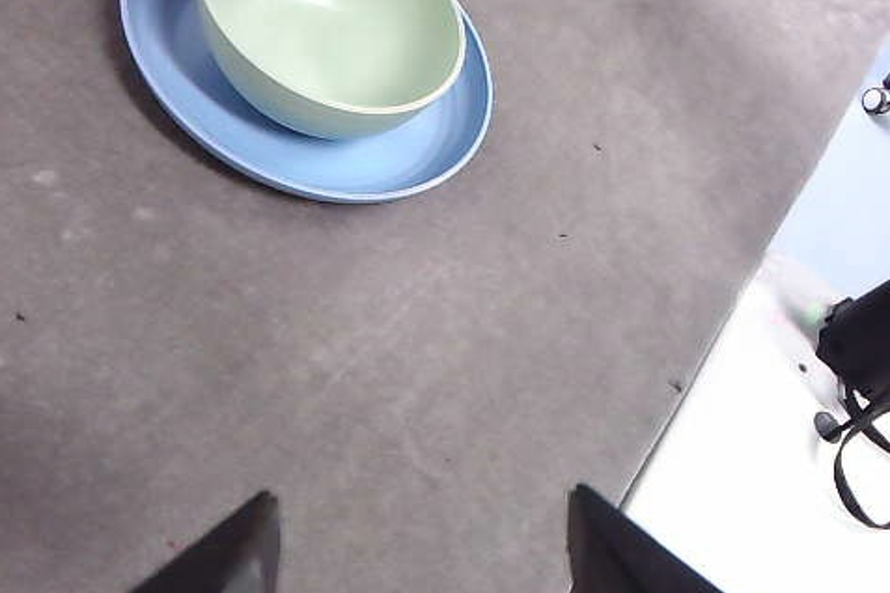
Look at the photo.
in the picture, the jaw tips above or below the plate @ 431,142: below
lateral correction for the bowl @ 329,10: left
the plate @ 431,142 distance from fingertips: 14.5 inches
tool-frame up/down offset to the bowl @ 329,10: up by 2.4 inches
